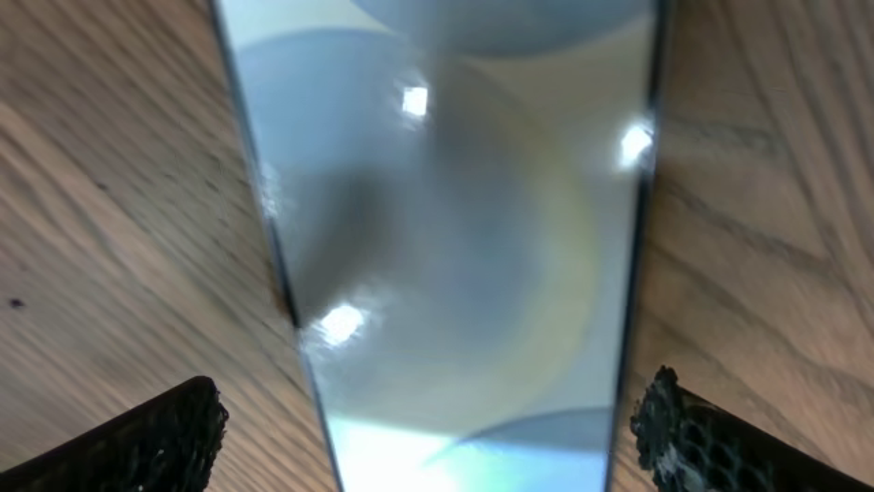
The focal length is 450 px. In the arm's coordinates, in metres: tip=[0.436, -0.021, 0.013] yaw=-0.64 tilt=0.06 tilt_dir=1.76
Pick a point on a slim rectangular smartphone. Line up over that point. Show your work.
Slim rectangular smartphone: pixel (447, 116)
Where the gripper would land: (437, 364)
Offset right in the picture ~ 0.001 m
Offset up in the picture ~ 0.058 m
Picture right, in the arm's axes = (cos(yaw), sin(yaw)) = (cos(-0.64), sin(-0.64)) = (0.802, -0.597)
Picture up, in the arm's axes = (-sin(yaw), cos(yaw)) = (0.597, 0.802)
Move = offset right * picture right + offset up * picture up = 0.001 * (0.802, -0.597) + 0.058 * (0.597, 0.802) = (0.035, 0.046) m
New position = tip + move = (0.436, -0.021) + (0.035, 0.046) = (0.471, 0.025) m
Length of the move = sqrt(0.035**2 + 0.046**2) = 0.058 m
Already lined up (within 0.02 m)? 0.058 >= 0.02, so no
